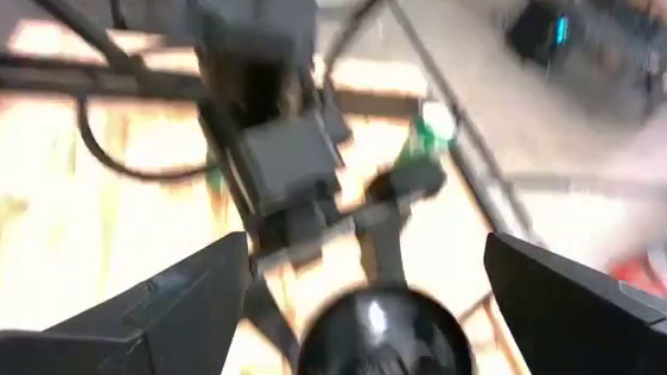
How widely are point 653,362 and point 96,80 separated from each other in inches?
27.77

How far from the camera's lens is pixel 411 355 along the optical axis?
0.125m

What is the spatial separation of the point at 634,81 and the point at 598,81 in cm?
29.5

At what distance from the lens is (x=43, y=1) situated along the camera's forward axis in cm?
46.5

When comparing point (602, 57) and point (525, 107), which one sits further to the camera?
point (602, 57)

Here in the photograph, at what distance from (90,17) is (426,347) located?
1.938ft

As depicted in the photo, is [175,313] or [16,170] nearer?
[175,313]

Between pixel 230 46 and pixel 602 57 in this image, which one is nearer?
pixel 230 46

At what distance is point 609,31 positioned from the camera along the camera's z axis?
279.2cm

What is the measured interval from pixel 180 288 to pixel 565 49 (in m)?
3.682

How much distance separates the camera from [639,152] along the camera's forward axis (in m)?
2.714

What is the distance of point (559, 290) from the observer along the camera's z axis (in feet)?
0.247

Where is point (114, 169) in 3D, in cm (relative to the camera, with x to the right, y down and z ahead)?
(-28.5, -2.4, 50.5)

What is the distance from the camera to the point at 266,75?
8.01 inches

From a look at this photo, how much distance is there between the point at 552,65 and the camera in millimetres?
3131

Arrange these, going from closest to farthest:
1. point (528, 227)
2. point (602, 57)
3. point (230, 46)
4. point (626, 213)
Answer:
point (230, 46) < point (528, 227) < point (626, 213) < point (602, 57)

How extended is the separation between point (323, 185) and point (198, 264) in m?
0.110

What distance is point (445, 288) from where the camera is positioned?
0.515 meters

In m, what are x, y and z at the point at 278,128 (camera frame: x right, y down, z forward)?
(-0.025, -0.027, 0.177)

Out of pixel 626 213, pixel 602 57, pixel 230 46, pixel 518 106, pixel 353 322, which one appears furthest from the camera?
pixel 602 57

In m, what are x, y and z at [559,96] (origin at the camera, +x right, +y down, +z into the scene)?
(1.790, -0.718, 2.996)

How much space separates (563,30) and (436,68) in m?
1.099

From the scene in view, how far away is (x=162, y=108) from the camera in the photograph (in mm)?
606
